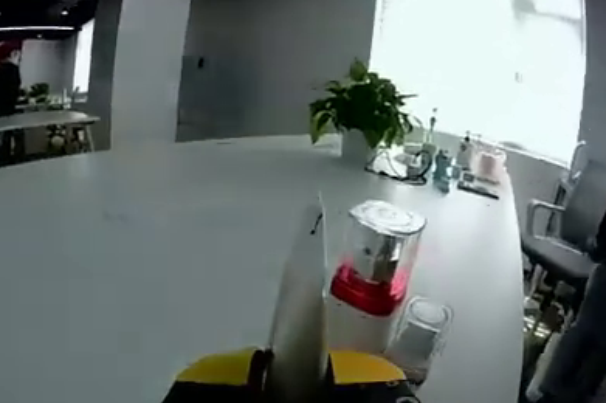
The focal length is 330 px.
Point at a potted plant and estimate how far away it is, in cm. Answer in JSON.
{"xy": [361, 106], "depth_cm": 108.1}
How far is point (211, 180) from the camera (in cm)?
76.7
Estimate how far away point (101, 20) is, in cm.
225.8
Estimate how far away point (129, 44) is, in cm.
220.4
